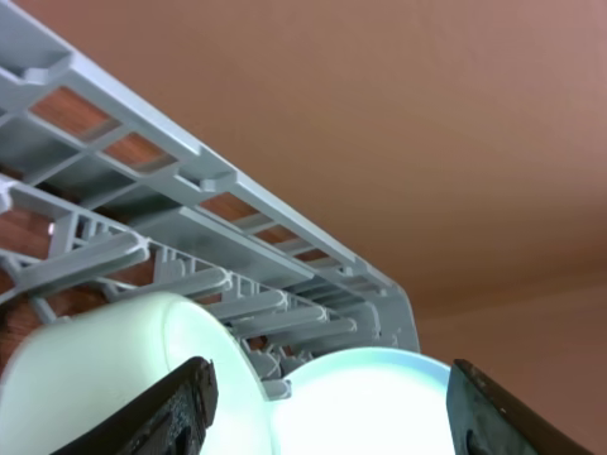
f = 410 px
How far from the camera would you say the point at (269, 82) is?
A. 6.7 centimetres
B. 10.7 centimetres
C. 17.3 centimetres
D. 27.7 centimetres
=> D. 27.7 centimetres
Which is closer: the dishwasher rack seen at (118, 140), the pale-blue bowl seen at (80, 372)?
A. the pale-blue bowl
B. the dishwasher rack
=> A. the pale-blue bowl
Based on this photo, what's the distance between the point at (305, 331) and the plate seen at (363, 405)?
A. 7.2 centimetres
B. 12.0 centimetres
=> B. 12.0 centimetres
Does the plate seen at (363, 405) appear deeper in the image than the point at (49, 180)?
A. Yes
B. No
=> A. Yes
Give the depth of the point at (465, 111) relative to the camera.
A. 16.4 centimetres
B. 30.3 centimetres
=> B. 30.3 centimetres
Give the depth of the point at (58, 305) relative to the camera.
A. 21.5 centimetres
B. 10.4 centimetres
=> A. 21.5 centimetres
